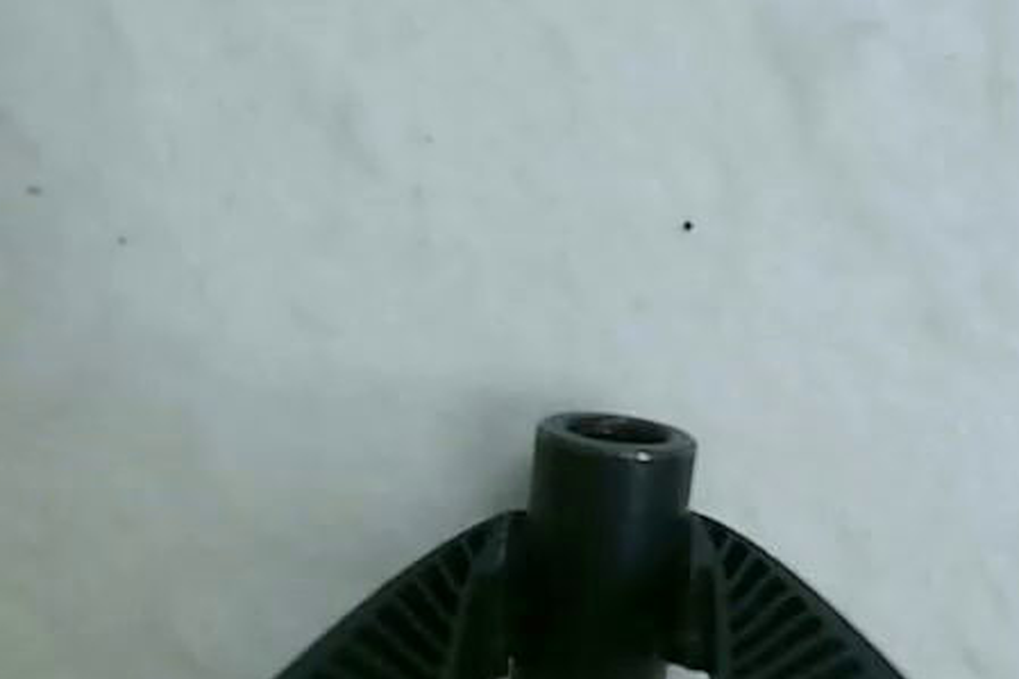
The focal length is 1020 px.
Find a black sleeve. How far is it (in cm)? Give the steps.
Location: (607, 605)
Endpoints: (520, 570), (675, 590)
Size in pixels = sqrt((675 - 520)^2 + (590 - 570)^2) = 156 px
Real size ≈ 1.8 cm
Depth = focal length * real size / size in pixels = 1020 * 1.8 / 156 = 11.8 cm
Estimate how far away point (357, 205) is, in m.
0.123
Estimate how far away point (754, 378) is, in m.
0.129
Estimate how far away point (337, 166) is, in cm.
12.3
